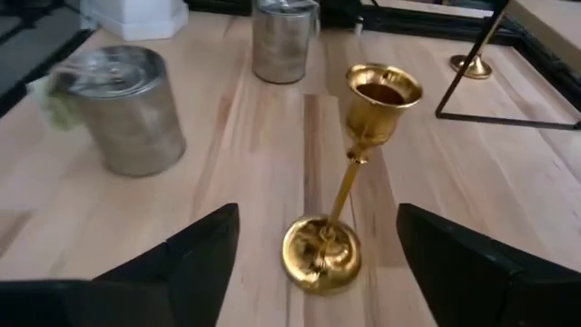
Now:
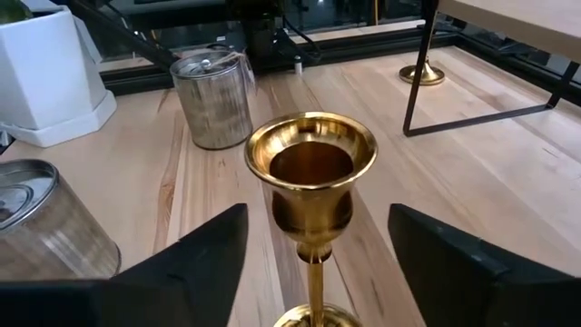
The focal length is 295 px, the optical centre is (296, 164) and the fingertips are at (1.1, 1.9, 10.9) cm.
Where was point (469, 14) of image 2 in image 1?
[529, 24]
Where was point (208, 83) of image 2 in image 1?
[283, 21]
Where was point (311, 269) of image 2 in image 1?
[351, 169]
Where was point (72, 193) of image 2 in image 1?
[169, 84]
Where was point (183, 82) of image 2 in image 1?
[261, 14]
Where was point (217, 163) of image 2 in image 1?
[270, 94]
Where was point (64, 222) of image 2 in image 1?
[161, 103]
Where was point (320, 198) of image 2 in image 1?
[380, 112]
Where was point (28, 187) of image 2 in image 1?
[142, 70]
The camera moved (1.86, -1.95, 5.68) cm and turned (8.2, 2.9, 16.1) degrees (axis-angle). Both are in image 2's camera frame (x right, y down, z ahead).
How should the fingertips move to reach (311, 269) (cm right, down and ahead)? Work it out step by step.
Match in image 1: (351, 169)
Lens distortion: small
Corrected for the turn = (351, 169) rotated by (-8.2, -2.9, -16.1) degrees = (341, 197)
Disparity in y = 197 - 269 = -72 px
Pixels from centre = 197 - 164 = 33 px
Depth = (focal length · move down - pixels from centre · move ahead) / disparity = (295 · (-1.95) - 33 · 5.68) / (-72) = (-575.25 - 187.44) / (-72) = -762.69 / (-72) = 10.6 cm
Right of the camera = (x - centre x) · depth / focal length = (311 - 296) · 10.6 / 295 = 0.5 cm
Down from the camera = (y - centre y) · depth / focal length = (269 - 164) · 10.6 / 295 = 3.8 cm
From the fingertips = (right, down, depth) - fingertips = (0.5, 3.8, 10.6) - (1.1, 1.9, 10.9) = (-0.6, 1.9, -0.3) cm
Between the fingers? maybe
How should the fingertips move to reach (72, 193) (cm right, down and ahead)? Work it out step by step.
Match in image 1: (169, 84)
Lens distortion: small
Corrected for the turn = (169, 84) rotated by (-8.2, -2.9, -16.1) degrees = (142, 166)
Disparity in x = 142 - 72 = 70 px
Pixels from centre = 142 - 296 = -154 px
Depth = (focal length · move right - pixels from centre · move ahead) / disparity = (295 · 1.86 - (-154) · 5.68) / 70 = (548.7 - (-874.72)) / 70 = 1423.42 / 70 = 20.3 cm
Right of the camera ≈ -15.7 cm
Down from the camera ≈ 2.0 cm
From the fingertips = (right, down, depth) - fingertips = (-15.7, 2.0, 20.3) - (1.1, 1.9, 10.9) = (-16.8, 0.1, 9.4) cm
Between the fingers? no
